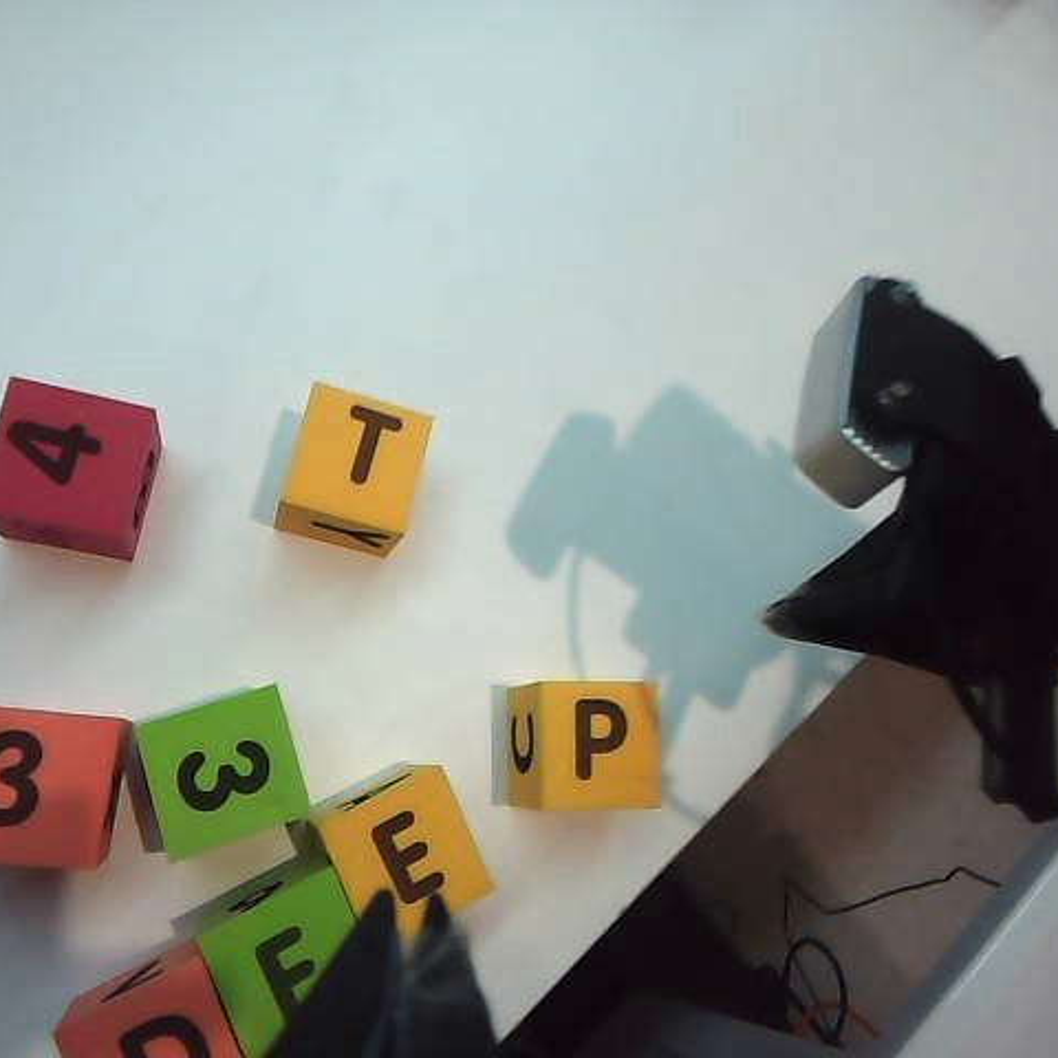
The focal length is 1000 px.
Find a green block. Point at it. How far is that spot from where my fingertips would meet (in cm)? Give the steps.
Where the fingertips would meet: pixel (405, 932), depth ≈ 9.5 cm
Green block: pixel (223, 772), depth ≈ 35.5 cm
Ahead = object depth - fingertip depth = 35.5 - 9.5 = 26.0 cm
Right of the fingertips ≈ -9.0 cm
Down from the fingertips ≈ 4.7 cm
Distance = √(ahead² + right² + down²) = √(26.0² + (-9.0)² + 4.7²) = 27.9 cm
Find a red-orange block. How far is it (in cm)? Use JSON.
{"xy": [29, 790], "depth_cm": 33.8}
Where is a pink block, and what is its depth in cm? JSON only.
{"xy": [67, 466], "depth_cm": 36.1}
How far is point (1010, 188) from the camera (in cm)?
58.0
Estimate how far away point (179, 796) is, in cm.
35.0
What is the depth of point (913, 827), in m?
1.29
